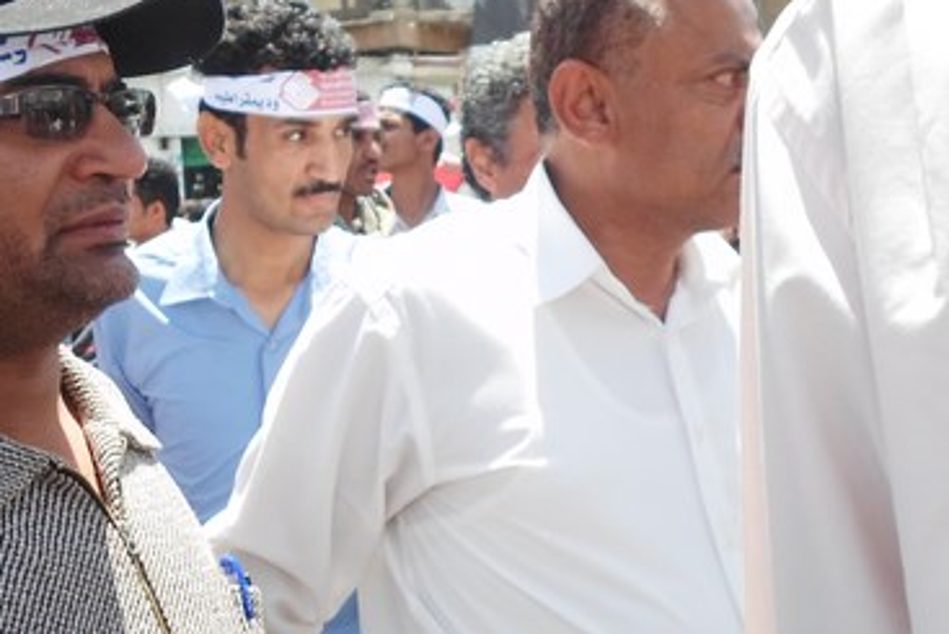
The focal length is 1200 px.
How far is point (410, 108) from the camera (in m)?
3.12
